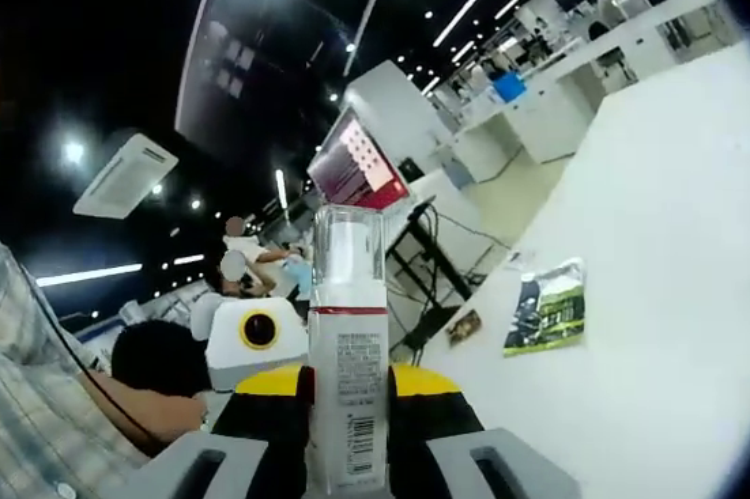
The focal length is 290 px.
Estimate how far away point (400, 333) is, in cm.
187.8
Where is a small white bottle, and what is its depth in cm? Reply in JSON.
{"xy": [349, 348], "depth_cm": 9.8}
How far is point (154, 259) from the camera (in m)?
4.214
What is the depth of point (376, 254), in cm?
10.9
